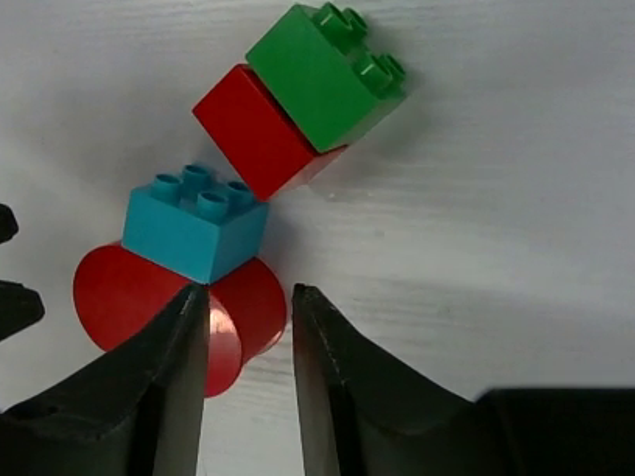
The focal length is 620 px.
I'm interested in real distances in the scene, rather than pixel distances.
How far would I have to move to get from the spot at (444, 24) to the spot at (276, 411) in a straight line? 13.5 cm.
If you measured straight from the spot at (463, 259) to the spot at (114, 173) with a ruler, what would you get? 12.2 cm.
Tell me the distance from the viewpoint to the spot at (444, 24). 16.3 cm.
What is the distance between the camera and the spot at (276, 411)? 21.3 cm.
